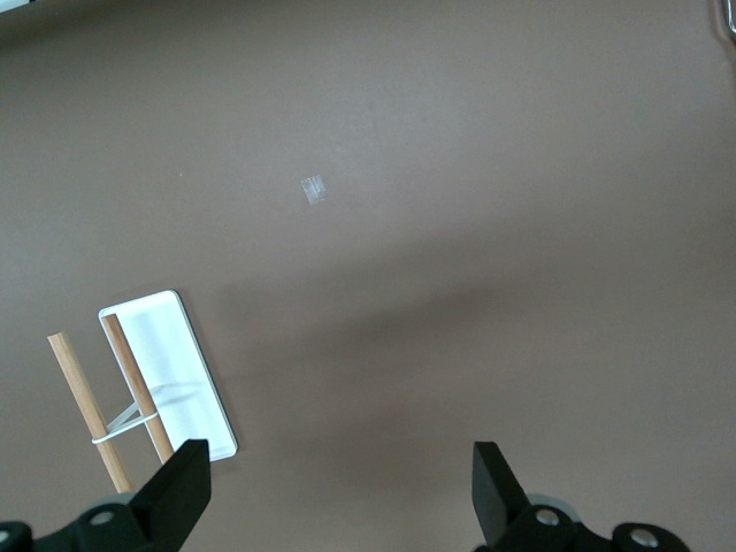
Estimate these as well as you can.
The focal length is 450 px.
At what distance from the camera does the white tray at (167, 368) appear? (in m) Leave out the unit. 0.583
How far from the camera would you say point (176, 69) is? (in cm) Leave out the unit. 51.0
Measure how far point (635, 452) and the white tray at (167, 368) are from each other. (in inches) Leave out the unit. 25.1
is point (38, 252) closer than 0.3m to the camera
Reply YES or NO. NO.
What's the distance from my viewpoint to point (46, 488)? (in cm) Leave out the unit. 62.6
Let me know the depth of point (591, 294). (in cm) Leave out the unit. 55.6
